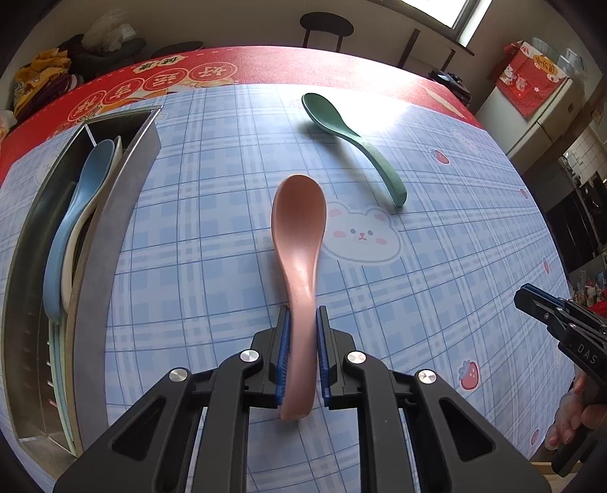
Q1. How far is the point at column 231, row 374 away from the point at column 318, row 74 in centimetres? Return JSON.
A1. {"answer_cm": 38.1}

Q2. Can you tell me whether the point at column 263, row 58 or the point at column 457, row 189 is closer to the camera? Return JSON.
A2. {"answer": "point at column 457, row 189"}

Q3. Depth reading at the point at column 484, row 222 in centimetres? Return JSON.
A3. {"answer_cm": 21.2}

